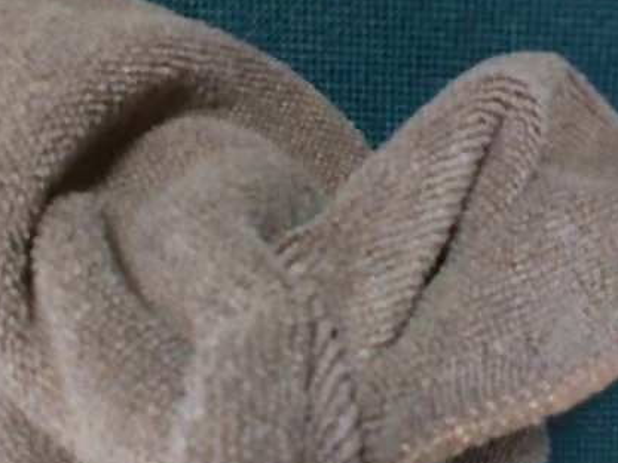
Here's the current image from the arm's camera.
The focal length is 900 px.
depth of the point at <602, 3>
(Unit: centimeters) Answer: 19.3 centimeters
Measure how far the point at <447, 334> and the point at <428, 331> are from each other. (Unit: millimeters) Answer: 2 millimeters
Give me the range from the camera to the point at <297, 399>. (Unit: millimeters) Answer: 90 millimeters
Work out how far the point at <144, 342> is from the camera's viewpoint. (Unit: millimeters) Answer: 98 millimeters
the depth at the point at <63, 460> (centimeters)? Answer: 11.5 centimeters
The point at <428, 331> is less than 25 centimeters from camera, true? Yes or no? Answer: yes
